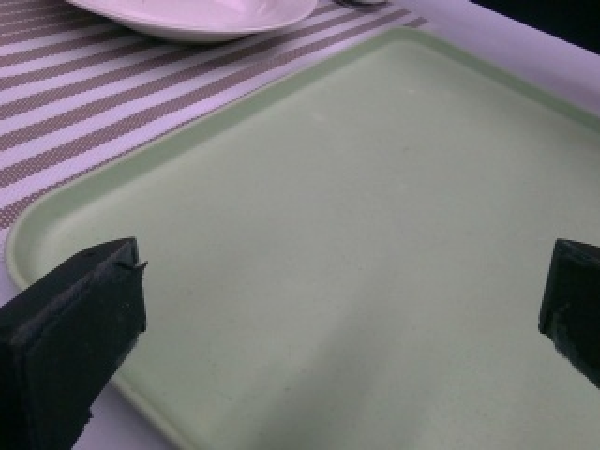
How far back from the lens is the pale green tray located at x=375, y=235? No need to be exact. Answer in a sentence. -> The depth of the pale green tray located at x=375, y=235 is 8 inches.
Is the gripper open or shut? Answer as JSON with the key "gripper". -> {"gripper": "open"}
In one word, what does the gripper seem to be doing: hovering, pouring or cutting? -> Hovering
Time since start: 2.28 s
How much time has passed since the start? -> 2.28 seconds
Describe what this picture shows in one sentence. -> Two dark gripper fingers are held over an empty pale green tray, with a striped cloth and a light-coloured dish behind it.
